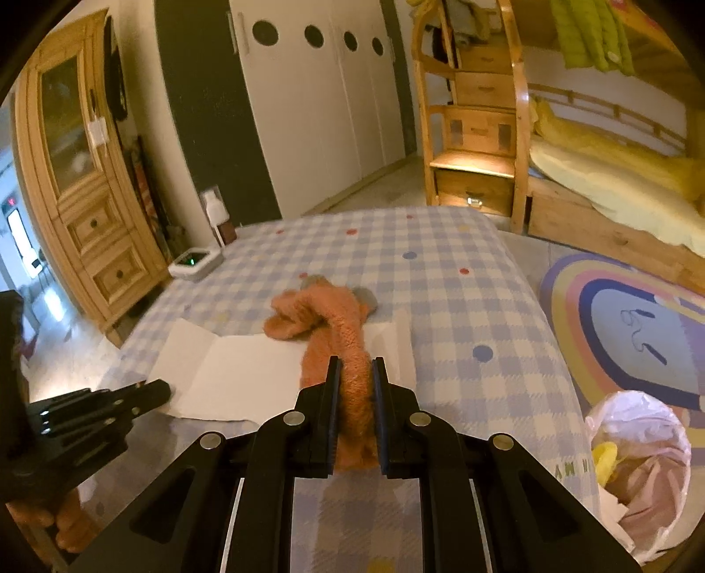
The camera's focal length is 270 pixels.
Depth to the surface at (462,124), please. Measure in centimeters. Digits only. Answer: 117.1
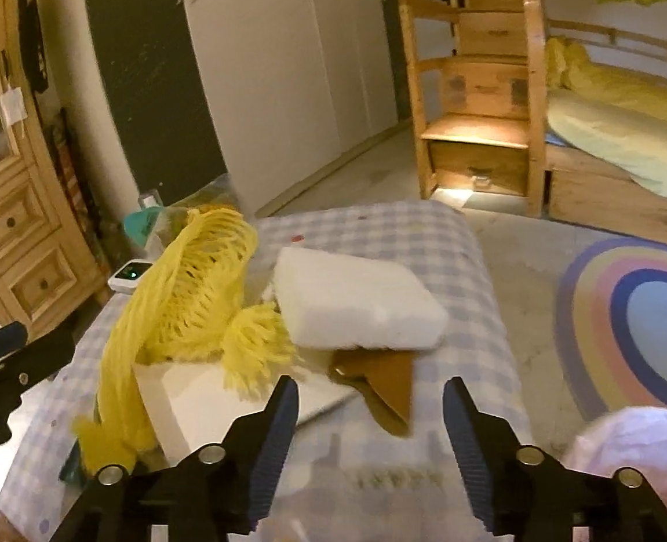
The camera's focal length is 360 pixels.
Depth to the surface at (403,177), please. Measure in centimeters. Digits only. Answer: 167.4
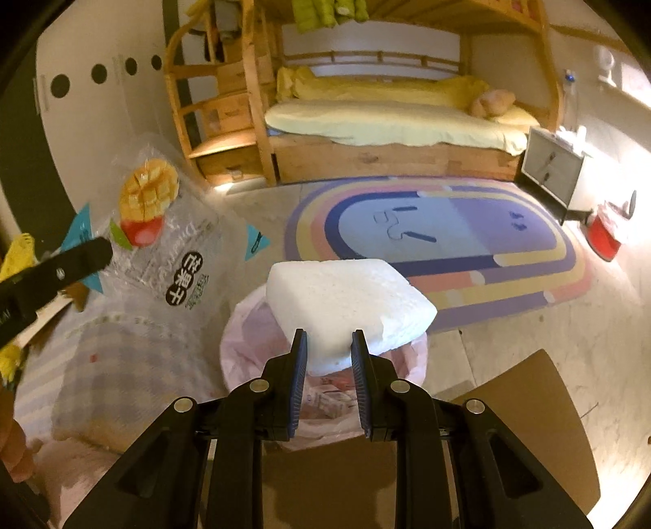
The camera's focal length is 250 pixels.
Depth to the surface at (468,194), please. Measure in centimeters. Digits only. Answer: 109.6
